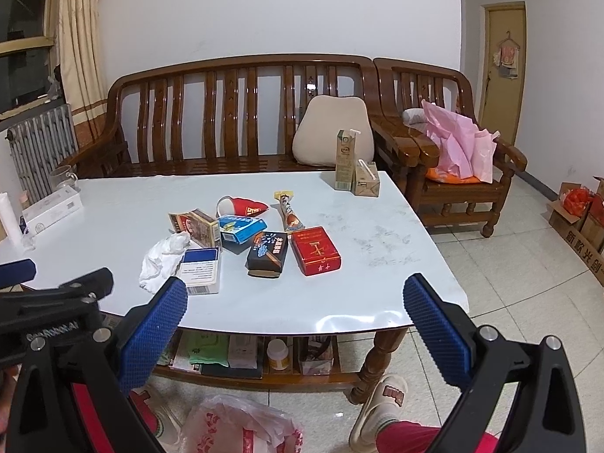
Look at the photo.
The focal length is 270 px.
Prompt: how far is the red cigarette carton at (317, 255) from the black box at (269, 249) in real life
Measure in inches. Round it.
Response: 3 inches

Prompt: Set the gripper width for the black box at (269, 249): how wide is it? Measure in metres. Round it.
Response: 0.06 metres

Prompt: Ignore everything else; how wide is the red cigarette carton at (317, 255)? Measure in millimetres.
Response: 62 millimetres

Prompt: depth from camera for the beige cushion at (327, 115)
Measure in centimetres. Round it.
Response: 133 centimetres

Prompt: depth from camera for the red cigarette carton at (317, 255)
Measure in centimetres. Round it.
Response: 39 centimetres

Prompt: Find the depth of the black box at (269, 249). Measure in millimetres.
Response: 400 millimetres

